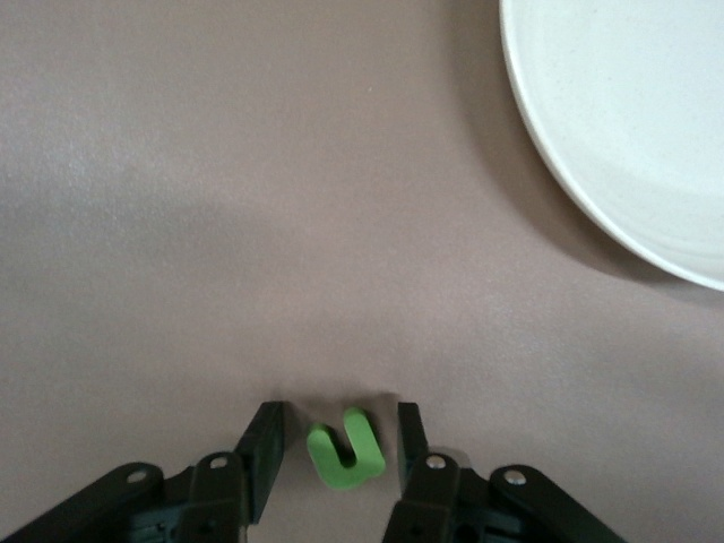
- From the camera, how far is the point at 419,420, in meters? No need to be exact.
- 0.14 m.
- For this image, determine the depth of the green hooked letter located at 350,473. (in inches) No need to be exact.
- 6 in.
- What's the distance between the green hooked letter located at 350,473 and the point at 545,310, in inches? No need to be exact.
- 4 in.
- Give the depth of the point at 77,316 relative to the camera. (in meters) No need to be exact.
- 0.15 m.
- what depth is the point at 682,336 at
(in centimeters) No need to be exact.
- 17 cm.
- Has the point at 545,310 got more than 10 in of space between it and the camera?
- Nope.
